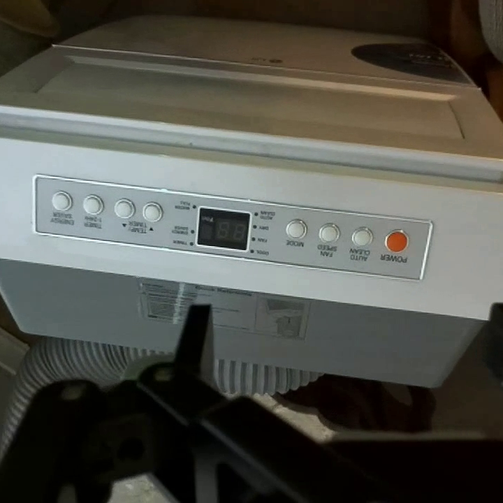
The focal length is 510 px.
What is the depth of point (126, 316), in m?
0.49
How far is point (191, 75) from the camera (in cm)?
48.6
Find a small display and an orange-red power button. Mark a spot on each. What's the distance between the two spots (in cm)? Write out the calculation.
Small display: at (223, 228), depth ≈ 40.4 cm
Orange-red power button: at (397, 241), depth ≈ 39.3 cm
Difference in the image plane ≈ 13.4 cm
Depth difference = 40.4 - 39.3 = 1.1 cm
Straight-line distance = sqrt(difference in the image plane^2 + depth difference^2) = sqrt(13.4^2 + 1.1^2) = 13.4 cm
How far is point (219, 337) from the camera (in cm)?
49.6
